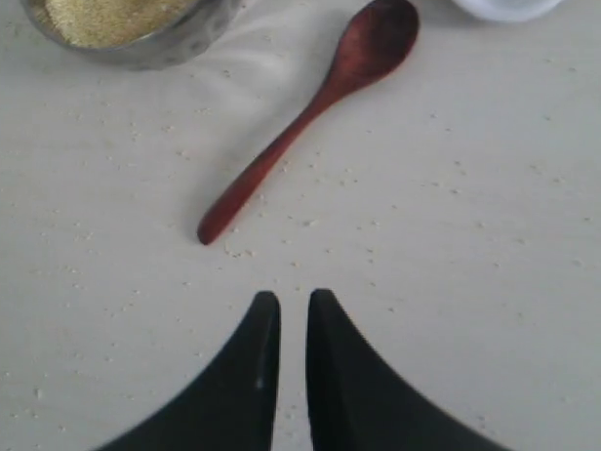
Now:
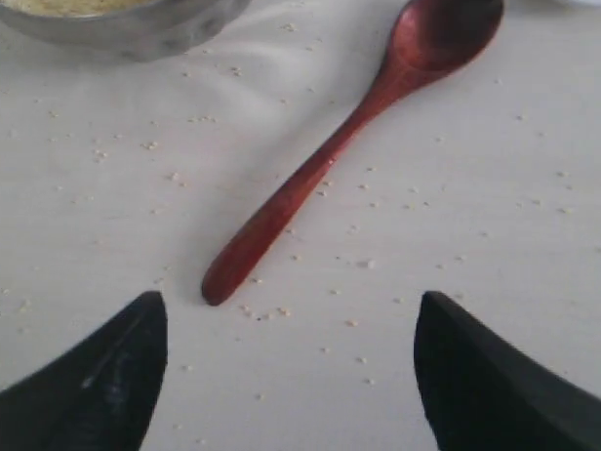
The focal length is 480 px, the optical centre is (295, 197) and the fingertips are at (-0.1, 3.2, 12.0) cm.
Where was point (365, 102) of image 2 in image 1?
[314, 101]
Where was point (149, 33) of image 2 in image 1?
[156, 53]
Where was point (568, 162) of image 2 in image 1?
[465, 153]
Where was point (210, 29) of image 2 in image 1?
[196, 49]
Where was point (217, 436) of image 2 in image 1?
[202, 329]
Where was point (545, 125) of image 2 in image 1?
[452, 123]
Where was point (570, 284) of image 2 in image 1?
[450, 248]
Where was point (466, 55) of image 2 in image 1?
[391, 65]
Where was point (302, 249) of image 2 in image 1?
[266, 210]
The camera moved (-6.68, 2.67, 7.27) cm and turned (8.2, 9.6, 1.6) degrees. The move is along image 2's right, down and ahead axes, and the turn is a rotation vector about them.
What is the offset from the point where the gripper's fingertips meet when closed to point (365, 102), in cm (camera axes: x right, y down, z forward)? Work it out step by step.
In image 1: (314, 101)
Lens distortion: small
Without the rotation = (314, 101) rotated by (-8.2, -9.6, -1.6) degrees = (232, 171)
Parallax in x = 232 - 365 = -133 px
Pixels from centre = 232 - 295 = -63 px
Depth = (focal length * move right - pixels from centre * move ahead) / parallax = (480 * (-6.68) - (-63) * 7.27) / (-133) = (-3206.4 - (-458.01)) / (-133) = -2748.39 / (-133) = 20.7 cm
Right of the camera = (x - centre x) * depth / focal length = (365 - 295) * 20.7 / 480 = 3.0 cm
Down from the camera = (y - centre y) * depth / focal length = (102 - 197) * 20.7 / 480 = -4.1 cm
Offset = (right, down, depth) - fingertips = (3.0, -4.1, 20.7) - (-0.1, 3.2, 12.0) = (3.1, -7.3, 8.7) cm
Would closing now pinch that exact spot? no
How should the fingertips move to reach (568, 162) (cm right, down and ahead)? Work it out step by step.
In image 1: (465, 153)
Lens distortion: small
Without the rotation = (465, 153) rotated by (-8.2, -9.6, -1.6) degrees = (378, 219)
Parallax in x = 378 - 568 = -190 px
Pixels from centre = 378 - 295 = 83 px
Depth = (focal length * move right - pixels from centre * move ahead) / parallax = (480 * (-6.68) - 83 * 7.27) / (-190) = (-3206.4 - 603.41) / (-190) = -3809.81 / (-190) = 20.1 cm
Right of the camera = (x - centre x) * depth / focal length = (568 - 295) * 20.1 / 480 = 11.4 cm
Down from the camera = (y - centre y) * depth / focal length = (162 - 197) * 20.1 / 480 = -1.5 cm
Offset = (right, down, depth) - fingertips = (11.4, -1.5, 20.1) - (-0.1, 3.2, 12.0) = (11.5, -4.7, 8.1) cm
Would closing now pinch that exact spot? no
